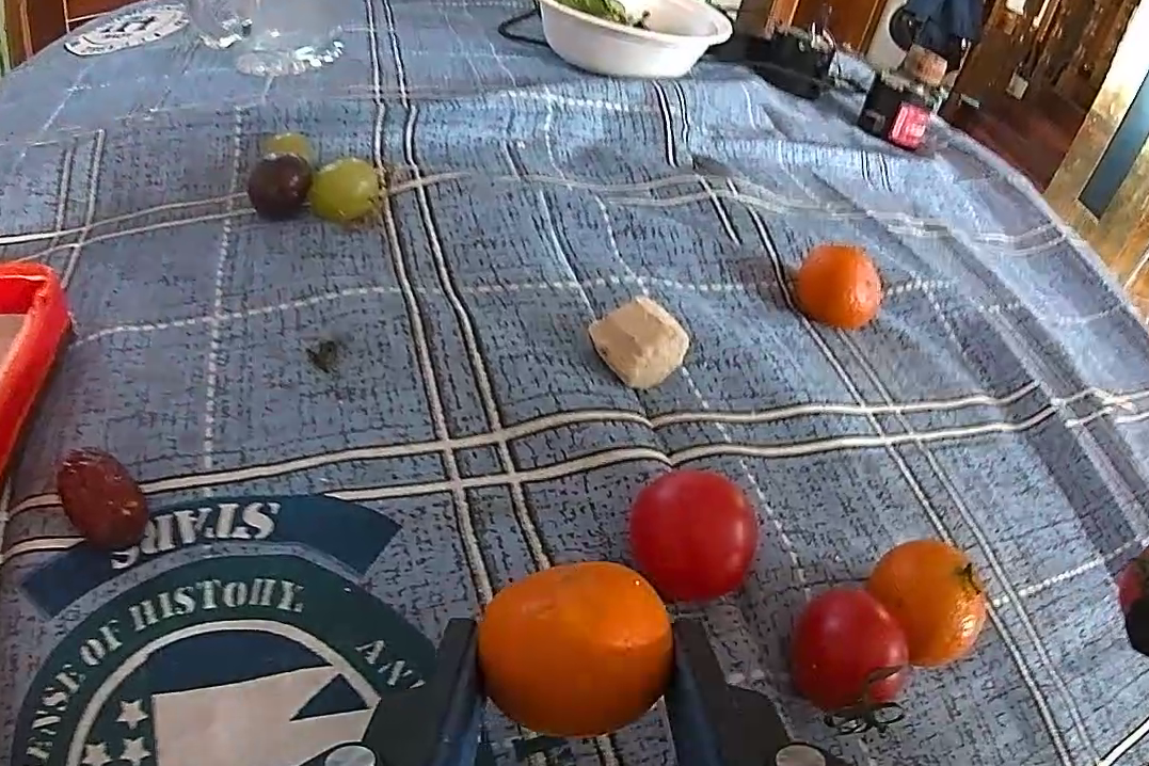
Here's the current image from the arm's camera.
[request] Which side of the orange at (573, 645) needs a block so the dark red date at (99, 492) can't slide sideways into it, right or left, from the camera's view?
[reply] Left.
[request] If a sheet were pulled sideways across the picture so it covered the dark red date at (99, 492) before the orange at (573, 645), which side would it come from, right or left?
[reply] Left.
